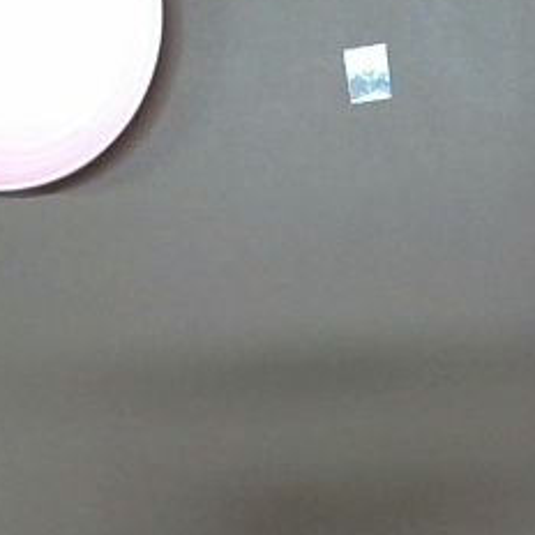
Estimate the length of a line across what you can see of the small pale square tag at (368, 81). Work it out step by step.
True span ≈ 3.1 cm
Endpoints: (363, 47), (372, 102)
Apparent span = sqrt((372 - 363)^2 + (102 - 47)^2) = 56 px
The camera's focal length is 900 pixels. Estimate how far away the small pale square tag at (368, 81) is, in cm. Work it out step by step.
Depth = focal length * true span / apparent span = 900 * 3.1 / 56 = 49.8 cm
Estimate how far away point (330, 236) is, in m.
0.532
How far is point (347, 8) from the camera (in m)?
0.502
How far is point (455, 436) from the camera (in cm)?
56.0
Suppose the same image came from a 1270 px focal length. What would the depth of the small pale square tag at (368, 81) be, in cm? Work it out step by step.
Depth = focal length * true span / apparent span = 1270 * 3.1 / 56 = 70.3 cm
